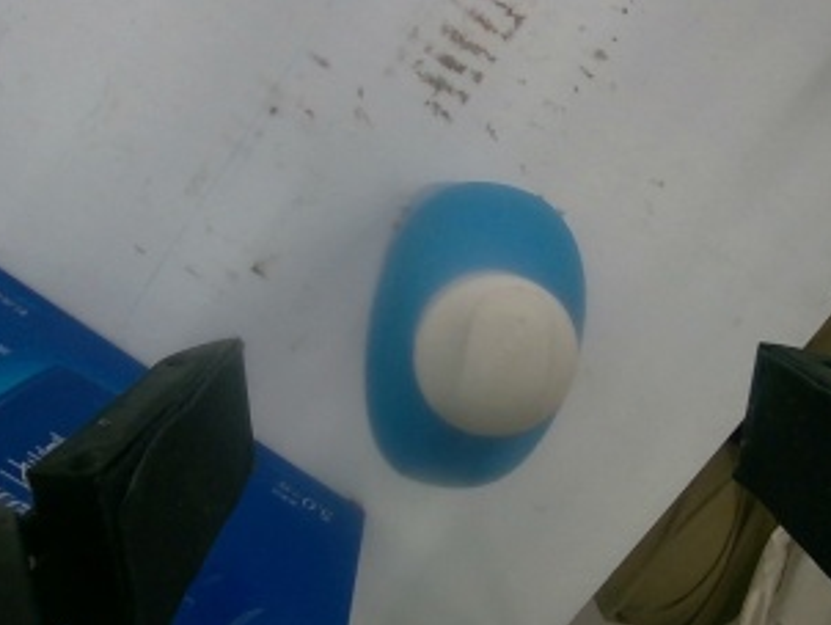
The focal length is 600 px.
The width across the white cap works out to 3.1 cm.
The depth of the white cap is 11.0 cm.
